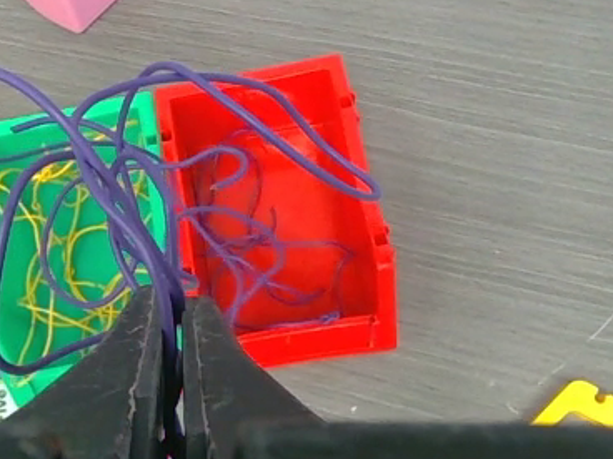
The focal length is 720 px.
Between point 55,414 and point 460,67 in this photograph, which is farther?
point 460,67

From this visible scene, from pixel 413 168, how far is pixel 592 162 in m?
0.116

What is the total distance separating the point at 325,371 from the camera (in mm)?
475

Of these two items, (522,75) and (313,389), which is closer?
(313,389)

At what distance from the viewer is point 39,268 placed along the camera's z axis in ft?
1.504

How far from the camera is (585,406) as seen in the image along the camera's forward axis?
0.456 meters

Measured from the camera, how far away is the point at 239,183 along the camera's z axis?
510mm

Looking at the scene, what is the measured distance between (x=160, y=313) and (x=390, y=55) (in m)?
0.450

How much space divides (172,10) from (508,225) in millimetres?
296

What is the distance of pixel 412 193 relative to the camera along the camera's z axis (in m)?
0.512

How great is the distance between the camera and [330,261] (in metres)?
0.495

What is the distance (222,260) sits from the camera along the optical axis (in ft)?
1.618

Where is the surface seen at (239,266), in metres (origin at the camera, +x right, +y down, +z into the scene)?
(-0.048, 0.026, 0.493)

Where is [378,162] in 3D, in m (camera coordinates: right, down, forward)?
(0.048, -0.047, 0.519)

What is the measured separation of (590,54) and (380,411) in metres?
0.292

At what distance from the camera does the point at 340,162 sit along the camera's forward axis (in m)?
0.445

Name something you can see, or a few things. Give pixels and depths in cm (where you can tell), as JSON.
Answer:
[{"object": "red bin", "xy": [352, 148], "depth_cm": 43.8}, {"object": "dark purple cable", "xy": [127, 178]}, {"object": "green bin", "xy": [0, 147], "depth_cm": 44.4}]

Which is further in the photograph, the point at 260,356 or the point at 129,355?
the point at 260,356
